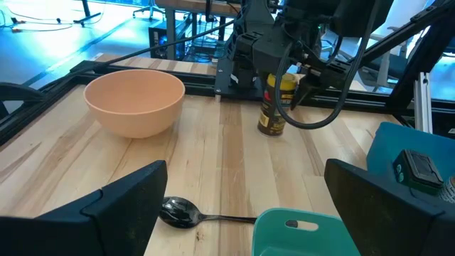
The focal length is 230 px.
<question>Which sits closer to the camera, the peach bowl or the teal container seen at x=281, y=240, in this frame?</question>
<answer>the teal container</answer>
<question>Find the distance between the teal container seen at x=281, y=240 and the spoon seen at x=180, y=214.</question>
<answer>roughly 11.3 cm</answer>
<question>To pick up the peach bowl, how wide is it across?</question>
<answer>roughly 13.6 cm</answer>
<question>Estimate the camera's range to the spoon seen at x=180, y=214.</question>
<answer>roughly 25.9 cm</answer>
